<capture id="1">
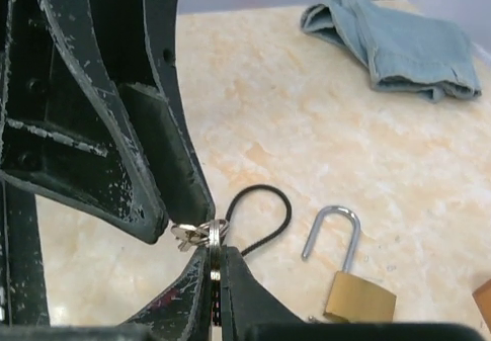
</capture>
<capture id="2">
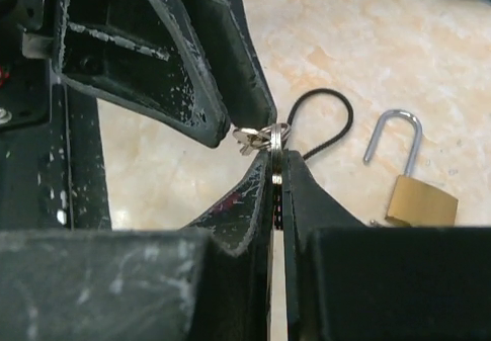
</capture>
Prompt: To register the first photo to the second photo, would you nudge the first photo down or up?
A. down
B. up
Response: B. up

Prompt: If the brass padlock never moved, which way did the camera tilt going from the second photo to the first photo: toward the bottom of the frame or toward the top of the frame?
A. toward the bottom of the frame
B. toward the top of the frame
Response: B. toward the top of the frame

